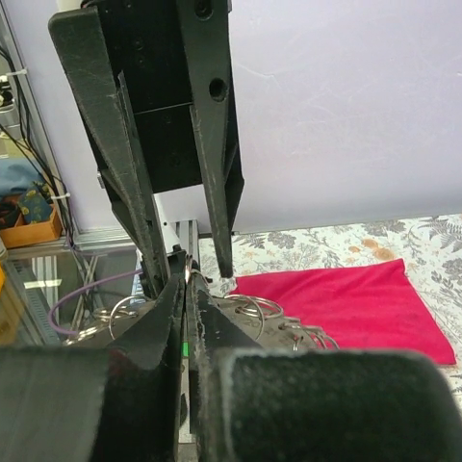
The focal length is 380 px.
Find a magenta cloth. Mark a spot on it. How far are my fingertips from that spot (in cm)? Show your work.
Where the fingertips would meet: at (187, 282), depth ≈ 14.9 cm
Magenta cloth: at (369, 307), depth ≈ 60.5 cm
Ahead = object depth − fingertip depth = 60.5 − 14.9 = 45.6 cm
Right of the fingertips ≈ 29.1 cm
Down from the fingertips ≈ 9.8 cm
Distance = √(ahead² + right² + down²) = √(45.6² + 29.1² + 9.8²) = 55.0 cm
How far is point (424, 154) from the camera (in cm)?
80.1
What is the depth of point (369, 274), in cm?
65.6
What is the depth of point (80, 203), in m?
0.87
